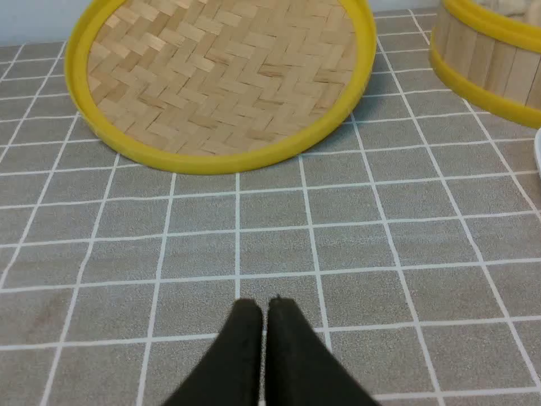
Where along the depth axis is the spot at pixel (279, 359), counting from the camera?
8.9 centimeters.
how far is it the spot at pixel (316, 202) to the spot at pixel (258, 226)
4.4 centimeters.
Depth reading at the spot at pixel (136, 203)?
35.0 centimeters.
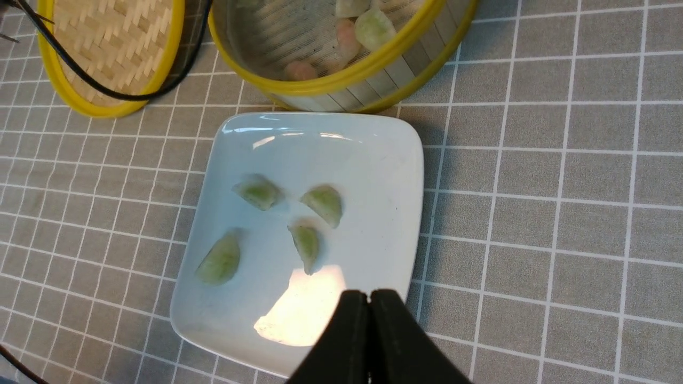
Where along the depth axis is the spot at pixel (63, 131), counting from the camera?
69.0 centimeters.
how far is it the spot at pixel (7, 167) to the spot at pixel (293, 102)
55.0 centimeters.
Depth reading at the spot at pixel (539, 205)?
37.0 centimeters.
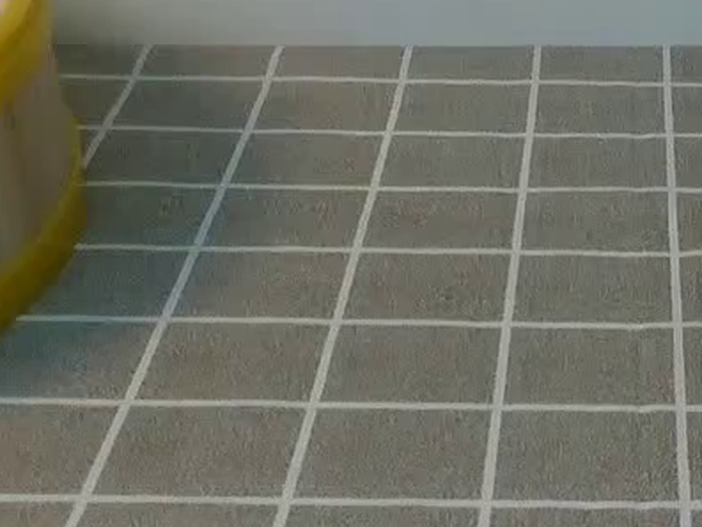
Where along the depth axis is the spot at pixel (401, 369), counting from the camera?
42.3 centimeters.
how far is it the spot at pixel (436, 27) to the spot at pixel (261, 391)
23.0 centimeters.
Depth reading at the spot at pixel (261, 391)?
42.0 centimeters.
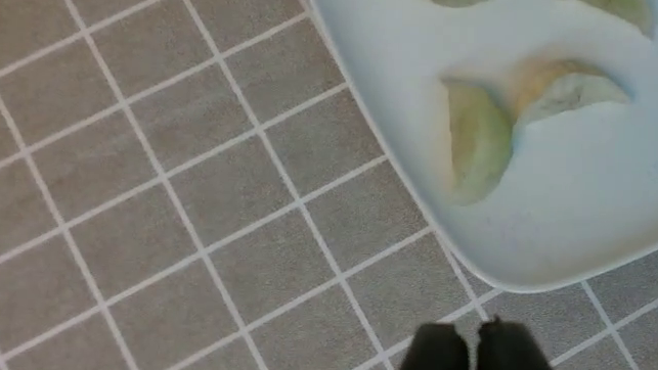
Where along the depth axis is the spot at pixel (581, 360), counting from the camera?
39.4 centimeters.
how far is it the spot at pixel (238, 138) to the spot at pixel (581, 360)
18.1 centimeters.
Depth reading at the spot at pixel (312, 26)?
43.3 centimeters.
